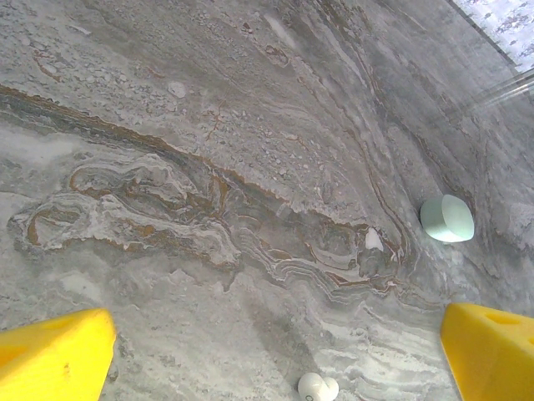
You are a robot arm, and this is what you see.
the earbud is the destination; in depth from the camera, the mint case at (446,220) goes closer
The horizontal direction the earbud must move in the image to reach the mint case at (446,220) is right.
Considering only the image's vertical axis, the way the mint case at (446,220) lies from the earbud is up.
